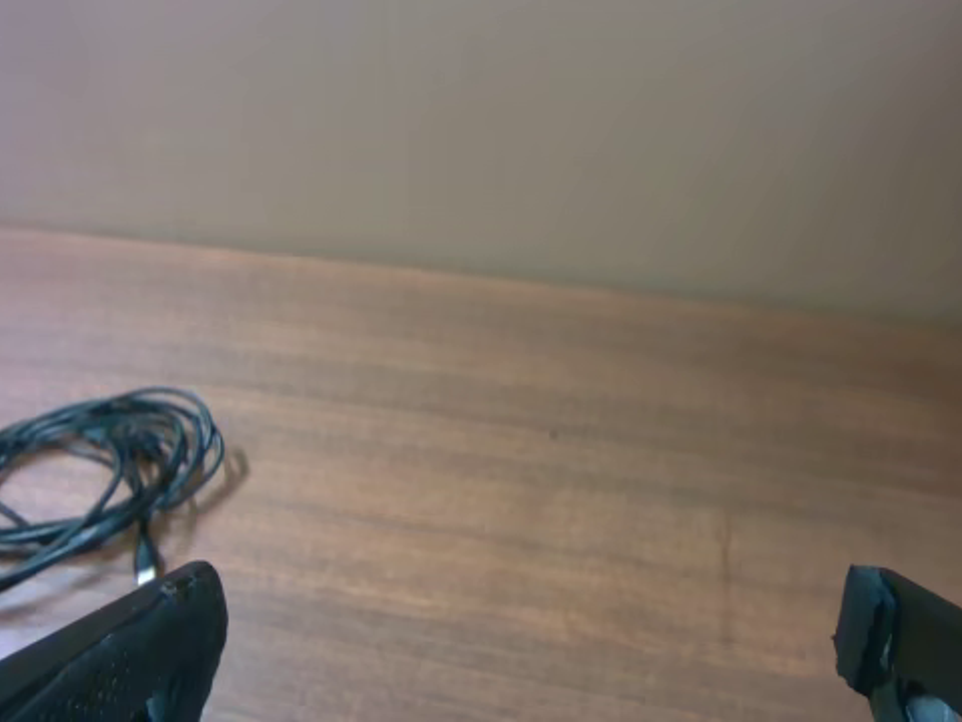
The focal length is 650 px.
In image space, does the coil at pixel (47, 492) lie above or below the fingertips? Above.
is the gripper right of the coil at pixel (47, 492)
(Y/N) Y.
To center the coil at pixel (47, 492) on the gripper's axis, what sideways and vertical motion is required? Left: 26.8 centimetres / down: 13.7 centimetres.
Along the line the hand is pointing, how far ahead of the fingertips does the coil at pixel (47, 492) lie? 21.1 centimetres.
